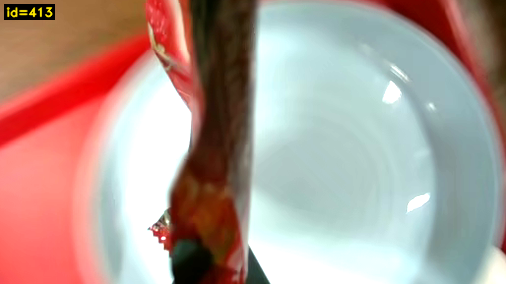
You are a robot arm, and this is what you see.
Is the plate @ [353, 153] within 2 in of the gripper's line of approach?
No.
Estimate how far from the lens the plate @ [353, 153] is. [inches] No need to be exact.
6 in.
